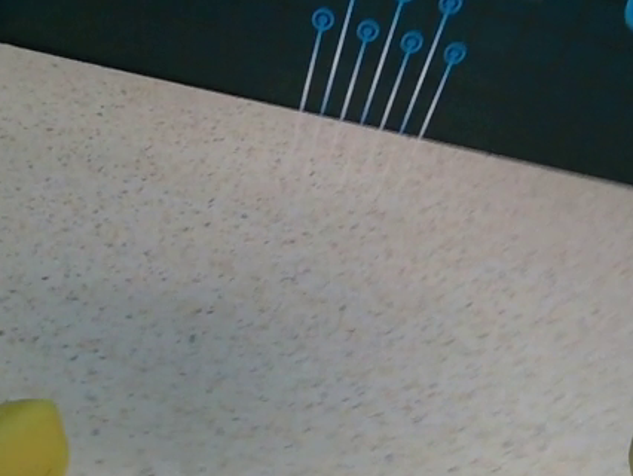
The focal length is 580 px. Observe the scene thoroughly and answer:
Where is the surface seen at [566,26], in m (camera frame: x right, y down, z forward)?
(0.197, -0.167, 0.441)

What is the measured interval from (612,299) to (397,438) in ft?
0.73

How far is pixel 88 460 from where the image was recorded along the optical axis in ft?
0.92

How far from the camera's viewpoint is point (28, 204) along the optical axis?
37.5cm

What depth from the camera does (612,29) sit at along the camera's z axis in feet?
1.44

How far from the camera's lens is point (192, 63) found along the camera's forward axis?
490 millimetres

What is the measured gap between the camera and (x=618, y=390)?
14.72 inches

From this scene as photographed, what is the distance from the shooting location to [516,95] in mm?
488

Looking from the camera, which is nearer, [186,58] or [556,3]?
[556,3]

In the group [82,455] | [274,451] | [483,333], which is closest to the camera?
[82,455]

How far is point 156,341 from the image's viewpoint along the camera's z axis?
329 mm

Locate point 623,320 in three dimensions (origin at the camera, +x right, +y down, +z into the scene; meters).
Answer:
(0.227, 0.061, 0.418)

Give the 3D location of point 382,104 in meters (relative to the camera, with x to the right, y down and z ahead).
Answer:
(0.058, -0.117, 0.503)

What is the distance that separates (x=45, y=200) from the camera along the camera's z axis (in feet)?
1.25

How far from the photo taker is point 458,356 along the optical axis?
1.200 feet

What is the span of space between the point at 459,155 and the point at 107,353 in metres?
0.34

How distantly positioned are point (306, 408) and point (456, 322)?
12.4 cm

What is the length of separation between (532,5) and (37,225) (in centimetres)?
38.6

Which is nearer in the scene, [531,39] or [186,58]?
[531,39]

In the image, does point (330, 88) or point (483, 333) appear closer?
point (483, 333)

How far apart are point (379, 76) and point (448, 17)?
74mm

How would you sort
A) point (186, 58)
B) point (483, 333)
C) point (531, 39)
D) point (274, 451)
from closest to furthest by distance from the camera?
point (274, 451) < point (483, 333) < point (531, 39) < point (186, 58)

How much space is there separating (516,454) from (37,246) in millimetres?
307
